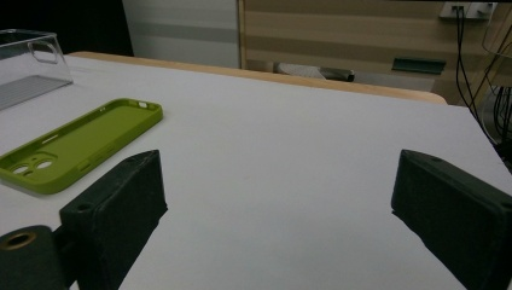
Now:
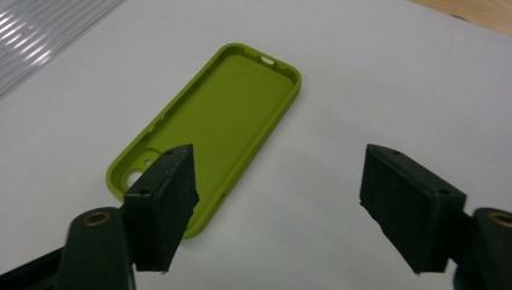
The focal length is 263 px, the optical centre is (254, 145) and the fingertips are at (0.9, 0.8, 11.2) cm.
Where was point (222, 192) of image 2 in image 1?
[88, 163]
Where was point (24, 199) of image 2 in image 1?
out of view
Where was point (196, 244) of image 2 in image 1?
[54, 197]
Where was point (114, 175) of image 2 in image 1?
[1, 164]
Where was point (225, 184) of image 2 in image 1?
[90, 157]
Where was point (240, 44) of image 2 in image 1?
[126, 98]
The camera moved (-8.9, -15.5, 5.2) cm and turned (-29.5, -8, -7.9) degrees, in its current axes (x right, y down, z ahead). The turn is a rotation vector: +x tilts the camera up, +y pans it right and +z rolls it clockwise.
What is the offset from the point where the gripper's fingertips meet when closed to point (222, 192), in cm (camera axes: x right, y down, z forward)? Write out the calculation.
In image 1: (88, 163)
Lens distortion: small
Corrected for the turn = (88, 163) rotated by (29.5, 8, 7.9) degrees = (128, 1)
Shift in y = 1 - 192 = -191 px
Pixels from centre = 1 - 145 = -144 px
Depth = (focal length * move down - pixels from centre * move ahead) / shift = (263 * (-15.5) - (-144) * 5.2) / (-191) = (-4076.5 - (-748.8)) / (-191) = -3327.7 / (-191) = 17.4 cm
Right of the camera = (x - centre x) * depth / focal length = (222 - 254) * 17.4 / 263 = -2.1 cm
Down from the camera = (y - centre y) * depth / focal length = (192 - 145) * 17.4 / 263 = 3.1 cm
Offset = (right, down, depth) - fingertips = (-2.1, 3.1, 17.4) - (0.9, 0.8, 11.2) = (-3.0, 2.3, 6.2) cm
Between the fingers? no
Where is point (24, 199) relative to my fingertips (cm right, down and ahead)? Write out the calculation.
In image 1: out of view, so can't triangulate
Estimated depth ≈ 18.1 cm
Right of the camera ≈ -16.0 cm
Down from the camera ≈ 3.8 cm
Offset = (right, down, depth) - fingertips = (-16.0, 3.8, 18.1) - (0.9, 0.8, 11.2) = (-16.9, 3.0, 6.9) cm
Between the fingers? no
